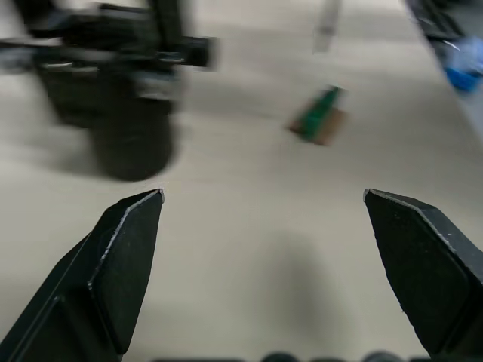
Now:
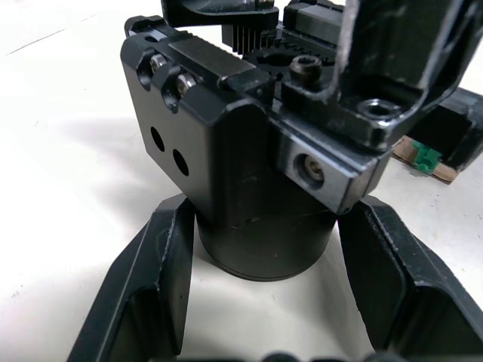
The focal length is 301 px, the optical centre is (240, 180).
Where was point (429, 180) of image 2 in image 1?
[309, 144]
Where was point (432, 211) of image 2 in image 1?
[309, 165]
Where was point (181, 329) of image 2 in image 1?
on the gripper
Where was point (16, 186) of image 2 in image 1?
out of view
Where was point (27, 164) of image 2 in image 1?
out of view
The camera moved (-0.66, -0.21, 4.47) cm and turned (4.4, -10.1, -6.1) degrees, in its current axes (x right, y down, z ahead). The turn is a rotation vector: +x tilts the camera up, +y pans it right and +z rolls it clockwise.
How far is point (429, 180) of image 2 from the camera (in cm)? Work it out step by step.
Match in image 1: (309, 144)
Lens distortion: small
With the camera's turn undone = (309, 144) rotated by (-4.4, 10.1, 6.1) degrees = (370, 177)
Parallax in x = 370 − 429 = -59 px
Pixels from centre = 370 − 240 = 130 px
Depth = (focal length × move right − pixels from centre × move ahead) / parallax = (301 × (-0.66) − 130 × 4.47) / (-59) = (-198.66 − 581.1) / (-59) = -779.76 / (-59) = 13.2 cm
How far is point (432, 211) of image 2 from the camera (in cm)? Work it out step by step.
Match in image 1: (309, 165)
Lens distortion: small
With the camera's turn undone = (309, 165) rotated by (-4.4, 10.1, 6.1) degrees = (368, 199)
Parallax in x = 368 − 432 = -64 px
Pixels from centre = 368 − 240 = 128 px
Depth = (focal length × move right − pixels from centre × move ahead) / parallax = (301 × (-0.66) − 128 × 4.47) / (-64) = (-198.66 − 572.16) / (-64) = -770.82 / (-64) = 12.0 cm
